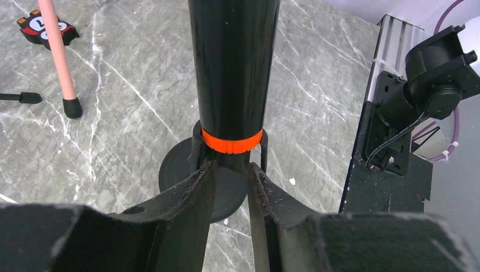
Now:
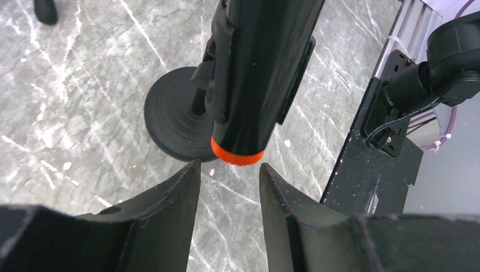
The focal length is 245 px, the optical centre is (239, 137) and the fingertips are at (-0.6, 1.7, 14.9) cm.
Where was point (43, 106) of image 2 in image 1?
[77, 187]
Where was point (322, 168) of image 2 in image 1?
[331, 198]
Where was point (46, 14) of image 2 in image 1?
[72, 112]
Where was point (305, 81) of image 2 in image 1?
[300, 120]
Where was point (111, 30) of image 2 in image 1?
[124, 112]
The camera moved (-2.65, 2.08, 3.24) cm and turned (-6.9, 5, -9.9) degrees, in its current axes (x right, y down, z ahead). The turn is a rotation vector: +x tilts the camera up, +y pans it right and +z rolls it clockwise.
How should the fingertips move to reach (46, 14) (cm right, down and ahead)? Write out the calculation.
Match in image 1: (72, 112)
Lens distortion: small
With the camera's turn undone = (72, 112) rotated by (6.9, -5, 9.9) degrees = (44, 46)
Shift in y = 46 − 14 = 32 px
Pixels from centre = 46 − 137 = -91 px
Depth = (focal length × move down − pixels from centre × move ahead) ÷ shift = (245 × 2.08 − (-91) × 3.24) ÷ 32 = (509.6 − (-294.84)) ÷ 32 = 804.44 ÷ 32 = 25.1 cm
Right of the camera ≈ -20.0 cm
Down from the camera ≈ -12.7 cm
Offset = (right, down, depth) − fingertips = (-20.0, -12.7, 25.1) − (-0.6, 1.7, 14.9) = (-19.4, -14.4, 10.2) cm
Between the fingers? no
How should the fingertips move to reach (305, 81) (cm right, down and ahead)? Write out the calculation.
Match in image 1: (300, 120)
Lens distortion: small
With the camera's turn undone = (300, 120) rotated by (6.9, -5, 9.9) degrees = (283, 100)
Shift in x = 283 − 305 = -22 px
Pixels from centre = 283 − 239 = 44 px
Depth = (focal length × move right − pixels from centre × move ahead) ÷ shift = (245 × (-2.65) − 44 × 3.24) ÷ (-22) = (-649.25 − 142.56) ÷ (-22) = -791.81 ÷ (-22) = 36.0 cm
Right of the camera = (x − centre x) × depth ÷ focal length = (305 − 239) × 36.0 ÷ 245 = 9.7 cm
Down from the camera = (y − centre y) × depth ÷ focal length = (81 − 137) × 36.0 ÷ 245 = -8.2 cm
Offset = (right, down, depth) − fingertips = (9.7, -8.2, 36.0) − (-0.6, 1.7, 14.9) = (10.3, -9.9, 21.1) cm
Between the fingers? no
